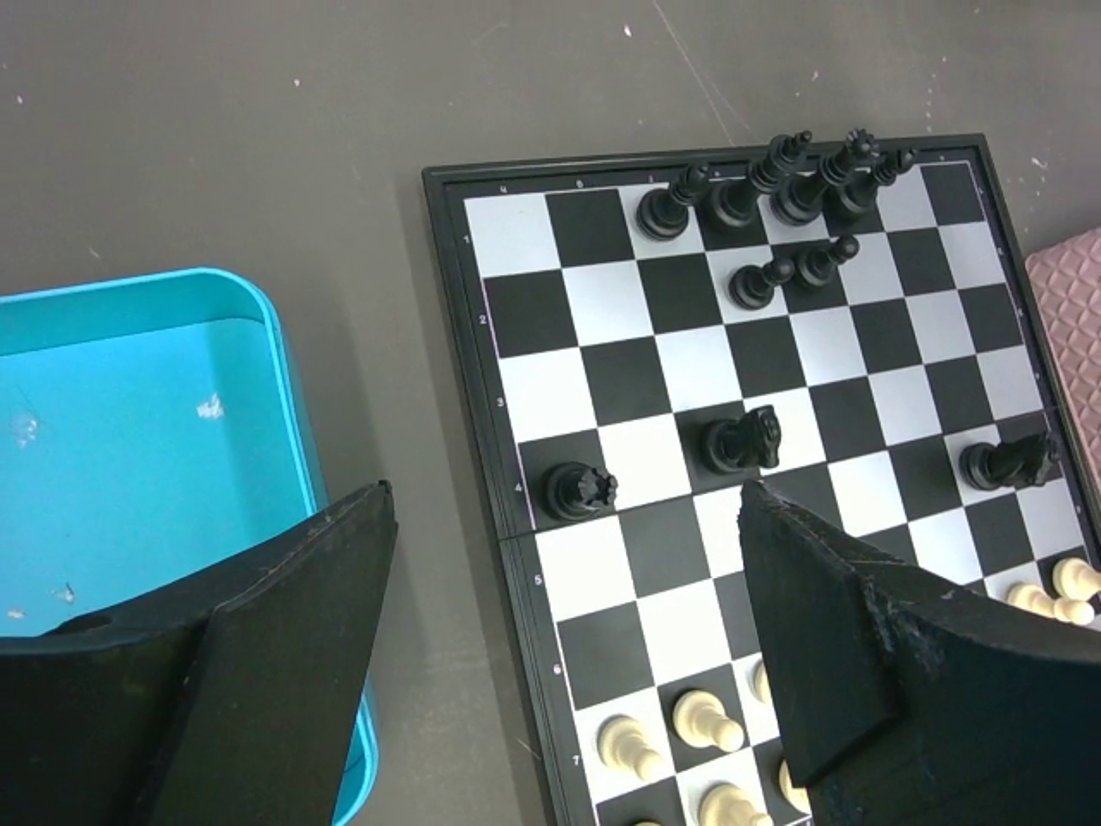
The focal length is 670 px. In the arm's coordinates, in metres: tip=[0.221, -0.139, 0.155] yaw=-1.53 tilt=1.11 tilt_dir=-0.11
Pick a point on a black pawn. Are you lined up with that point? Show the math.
Black pawn: pixel (663, 207)
Spot straight below the gripper: (470, 531)
Error right in the picture ≈ 0.075 m
Error up in the picture ≈ 0.137 m
Picture right, in the arm's axes = (cos(yaw), sin(yaw)) = (cos(-1.53), sin(-1.53)) = (0.041, -0.999)
Picture up, in the arm's axes = (-sin(yaw), cos(yaw)) = (0.999, 0.041)
Move = error right × picture right + error up × picture up = 0.075 × (0.041, -0.999) + 0.137 × (0.999, 0.041) = (0.140, -0.069) m
New position = tip + move = (0.221, -0.139) + (0.140, -0.069) = (0.361, -0.208) m
Distance to move = √(0.140² + (-0.069)²) = 0.156 m
Lined up (within 0.02 m)? 0.156 ≥ 0.02, so no
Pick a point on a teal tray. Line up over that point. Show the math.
Teal tray: pixel (150, 396)
Spot straight below the gripper: (470, 531)
Error right in the picture ≈ -0.126 m
Error up in the picture ≈ 0.049 m
Picture right, in the arm's axes = (cos(yaw), sin(yaw)) = (cos(-1.53), sin(-1.53)) = (0.041, -0.999)
Picture up, in the arm's axes = (-sin(yaw), cos(yaw)) = (0.999, 0.041)
Move = error right × picture right + error up × picture up = -0.126 × (0.041, -0.999) + 0.049 × (0.999, 0.041) = (0.044, 0.128) m
New position = tip + move = (0.221, -0.139) + (0.044, 0.128) = (0.265, -0.011) m
Distance to move = √(0.044² + 0.128²) = 0.135 m
Lined up before moving (within 0.02 m)? 0.135 ≥ 0.02, so no
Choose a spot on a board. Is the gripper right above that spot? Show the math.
Board: pixel (602, 336)
Spot straight below the gripper: (470, 531)
Error right in the picture ≈ 0.051 m
Error up in the picture ≈ 0.082 m
Picture right, in the arm's axes = (cos(yaw), sin(yaw)) = (cos(-1.53), sin(-1.53)) = (0.041, -0.999)
Picture up, in the arm's axes = (-sin(yaw), cos(yaw)) = (0.999, 0.041)
Move = error right × picture right + error up × picture up = 0.051 × (0.041, -0.999) + 0.082 × (0.999, 0.041) = (0.084, -0.048) m
New position = tip + move = (0.221, -0.139) + (0.084, -0.048) = (0.305, -0.187) m
Distance to move = √(0.084² + (-0.048)²) = 0.097 m
Lined up (within 0.02 m)? 0.097 ≥ 0.02, so no
